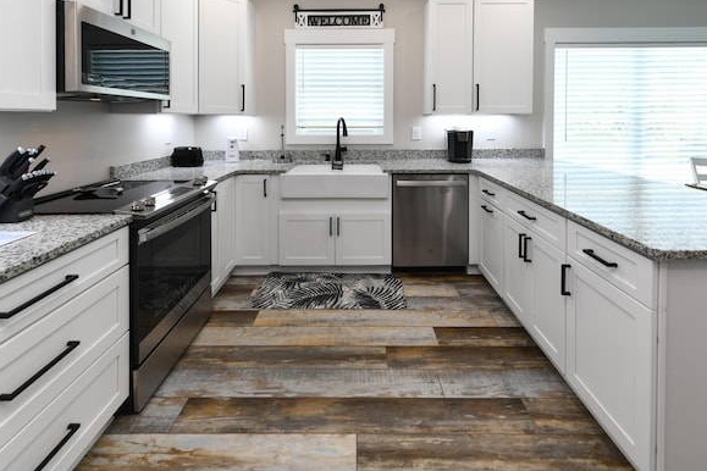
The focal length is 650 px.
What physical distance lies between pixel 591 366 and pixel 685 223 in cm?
59

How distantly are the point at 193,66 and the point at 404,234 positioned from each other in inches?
76.9

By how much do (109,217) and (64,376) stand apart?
677 millimetres

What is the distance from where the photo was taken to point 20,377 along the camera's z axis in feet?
5.40

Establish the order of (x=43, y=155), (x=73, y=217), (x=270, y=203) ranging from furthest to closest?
(x=270, y=203)
(x=43, y=155)
(x=73, y=217)

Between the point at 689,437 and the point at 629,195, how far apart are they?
4.43 ft

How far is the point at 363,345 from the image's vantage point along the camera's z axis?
11.0ft

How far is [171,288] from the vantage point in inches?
117

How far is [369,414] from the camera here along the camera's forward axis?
2533 mm

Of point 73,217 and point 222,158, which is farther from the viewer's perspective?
point 222,158

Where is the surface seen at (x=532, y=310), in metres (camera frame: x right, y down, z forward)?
(0.87, 0.37, 3.15)

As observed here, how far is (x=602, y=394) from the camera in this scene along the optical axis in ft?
7.22

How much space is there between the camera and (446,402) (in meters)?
2.64

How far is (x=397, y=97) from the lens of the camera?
5.41 m

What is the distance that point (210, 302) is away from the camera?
387 cm

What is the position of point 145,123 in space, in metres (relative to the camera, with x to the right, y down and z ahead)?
(-1.40, -0.76, 4.39)

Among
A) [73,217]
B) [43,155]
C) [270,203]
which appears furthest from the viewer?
[270,203]

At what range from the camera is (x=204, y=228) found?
11.9 feet

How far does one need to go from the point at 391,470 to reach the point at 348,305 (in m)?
2.04

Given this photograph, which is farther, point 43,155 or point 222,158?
point 222,158

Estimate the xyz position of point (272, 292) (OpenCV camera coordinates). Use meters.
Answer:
(-0.55, 0.39, 4.46)

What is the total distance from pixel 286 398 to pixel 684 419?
59.7 inches

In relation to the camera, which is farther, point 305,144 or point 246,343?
point 305,144
